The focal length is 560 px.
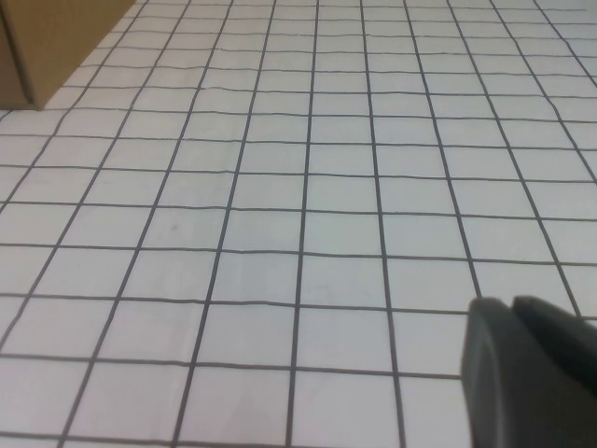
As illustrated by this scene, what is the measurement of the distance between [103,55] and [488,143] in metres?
0.329

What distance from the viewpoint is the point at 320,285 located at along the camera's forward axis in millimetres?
287

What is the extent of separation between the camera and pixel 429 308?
0.904 ft

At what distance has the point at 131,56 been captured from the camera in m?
0.492

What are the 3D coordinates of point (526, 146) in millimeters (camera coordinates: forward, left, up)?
(383, -159, 57)

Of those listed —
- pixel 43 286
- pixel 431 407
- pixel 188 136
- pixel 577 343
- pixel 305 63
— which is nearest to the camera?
pixel 577 343

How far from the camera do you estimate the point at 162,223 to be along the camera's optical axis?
0.326 metres

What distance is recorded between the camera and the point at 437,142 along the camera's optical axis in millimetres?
387

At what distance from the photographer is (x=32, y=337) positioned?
0.873 ft

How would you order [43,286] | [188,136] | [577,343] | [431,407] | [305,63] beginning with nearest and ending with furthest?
[577,343] < [431,407] < [43,286] < [188,136] < [305,63]

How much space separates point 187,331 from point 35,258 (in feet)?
0.336

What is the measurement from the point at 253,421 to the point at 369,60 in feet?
1.138

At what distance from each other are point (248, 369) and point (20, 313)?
0.118 meters

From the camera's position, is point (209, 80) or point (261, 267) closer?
point (261, 267)

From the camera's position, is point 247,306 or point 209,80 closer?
point 247,306

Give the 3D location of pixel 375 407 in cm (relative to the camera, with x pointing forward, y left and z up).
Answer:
(23.6, -3.5, -7.4)

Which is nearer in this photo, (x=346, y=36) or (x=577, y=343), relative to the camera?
(x=577, y=343)

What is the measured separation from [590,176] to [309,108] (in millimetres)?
195

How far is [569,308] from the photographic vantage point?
0.276 metres

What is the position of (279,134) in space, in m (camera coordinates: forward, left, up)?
(0.396, 0.008, 0.067)

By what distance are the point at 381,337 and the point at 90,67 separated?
1.155 ft

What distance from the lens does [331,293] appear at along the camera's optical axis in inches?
11.16

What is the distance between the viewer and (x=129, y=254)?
1.006 feet
